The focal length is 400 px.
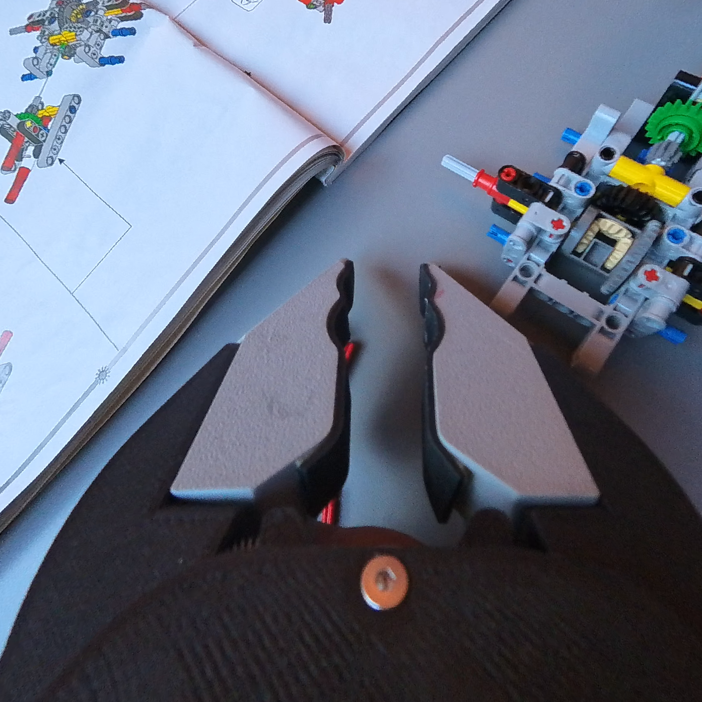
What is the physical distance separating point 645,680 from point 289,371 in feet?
0.23

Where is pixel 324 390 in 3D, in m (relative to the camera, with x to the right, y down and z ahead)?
(-0.005, 0.007, 0.084)

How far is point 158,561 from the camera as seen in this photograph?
6.2 centimetres

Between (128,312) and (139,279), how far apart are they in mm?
13

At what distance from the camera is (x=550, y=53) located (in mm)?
158

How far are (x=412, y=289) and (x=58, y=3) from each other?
0.22 meters

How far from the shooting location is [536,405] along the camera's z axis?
0.08 m

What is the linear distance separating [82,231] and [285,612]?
0.18 metres

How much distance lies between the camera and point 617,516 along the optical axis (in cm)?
6.1

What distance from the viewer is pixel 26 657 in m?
0.06

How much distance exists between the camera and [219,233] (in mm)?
150

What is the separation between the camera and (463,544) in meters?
0.06

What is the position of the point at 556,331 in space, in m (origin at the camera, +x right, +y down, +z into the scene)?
(0.077, -0.008, 0.142)

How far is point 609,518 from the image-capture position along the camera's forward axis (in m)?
0.06

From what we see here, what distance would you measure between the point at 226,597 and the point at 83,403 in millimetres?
130

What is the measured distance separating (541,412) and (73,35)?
10.19 inches

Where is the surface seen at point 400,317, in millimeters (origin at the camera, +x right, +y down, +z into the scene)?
(20, -14, 154)

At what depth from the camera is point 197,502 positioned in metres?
0.07
